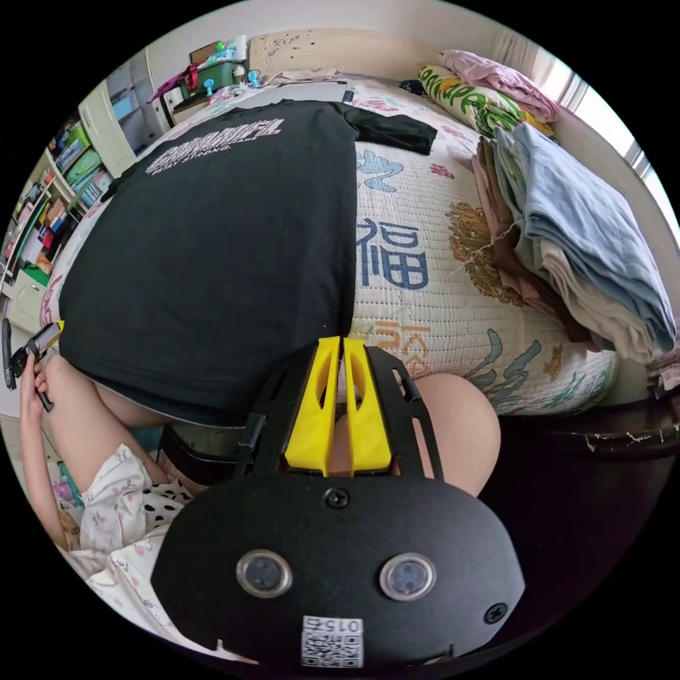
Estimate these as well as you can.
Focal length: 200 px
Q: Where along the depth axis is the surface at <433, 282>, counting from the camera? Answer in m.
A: Roughly 0.22 metres from the viewpoint.
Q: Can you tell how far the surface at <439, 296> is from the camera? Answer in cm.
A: I'd say 21 centimetres.
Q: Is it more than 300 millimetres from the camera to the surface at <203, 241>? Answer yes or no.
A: no
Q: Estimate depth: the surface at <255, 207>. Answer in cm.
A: That's 20 centimetres.
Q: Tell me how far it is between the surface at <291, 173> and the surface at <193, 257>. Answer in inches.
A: They're about 7 inches apart.
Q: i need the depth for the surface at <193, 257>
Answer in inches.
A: That's 7 inches.
